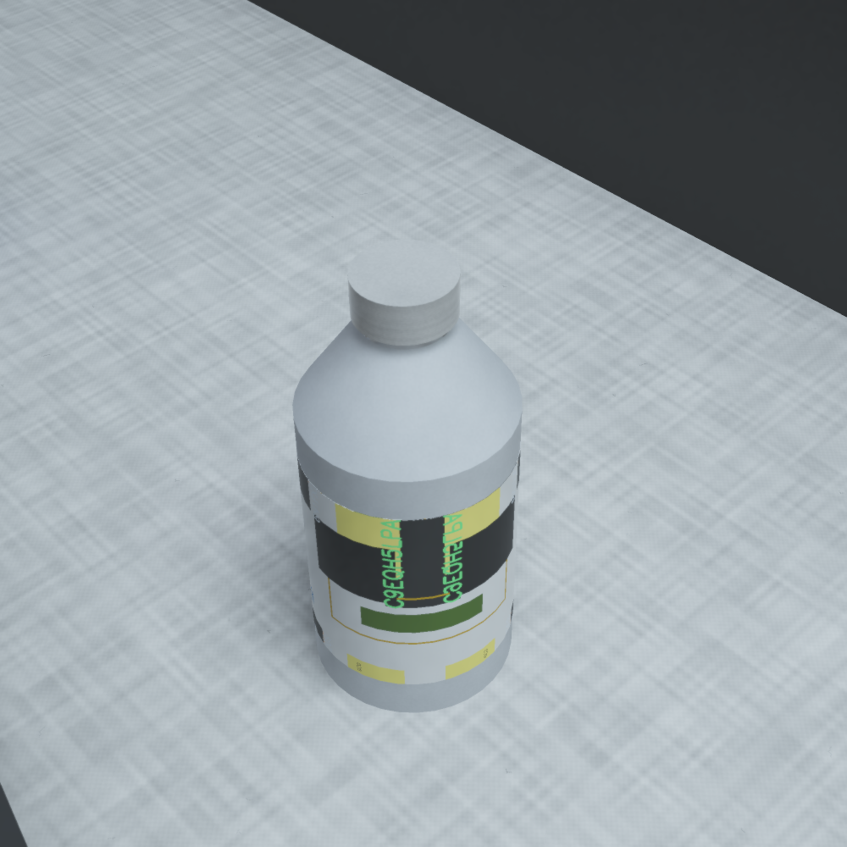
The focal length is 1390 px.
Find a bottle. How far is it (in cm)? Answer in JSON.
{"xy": [409, 488], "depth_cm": 37.7}
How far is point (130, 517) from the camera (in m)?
0.512
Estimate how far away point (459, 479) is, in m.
0.380
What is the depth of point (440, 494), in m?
0.381
